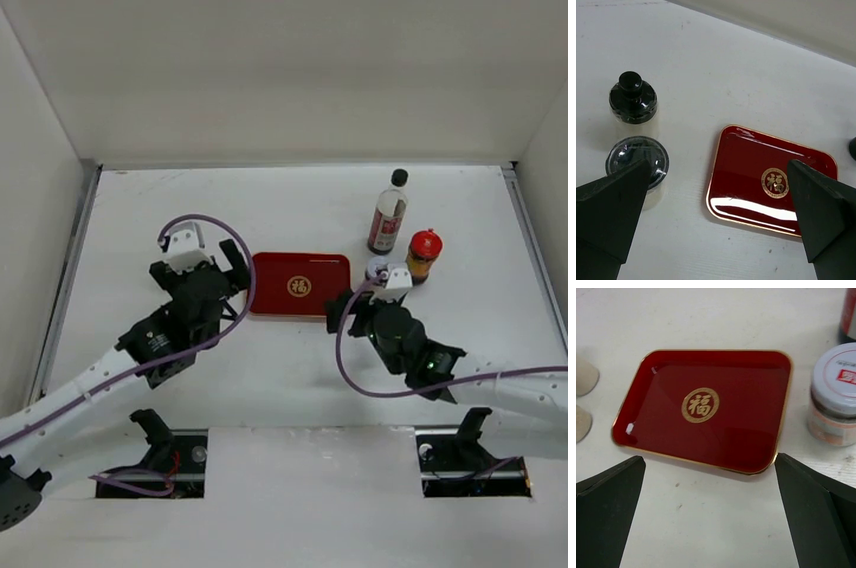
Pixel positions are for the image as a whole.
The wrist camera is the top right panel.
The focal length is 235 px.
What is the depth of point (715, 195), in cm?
38.1
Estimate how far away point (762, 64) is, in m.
0.537
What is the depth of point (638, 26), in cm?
48.4
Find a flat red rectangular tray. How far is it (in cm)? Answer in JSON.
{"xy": [741, 172], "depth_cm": 41.0}
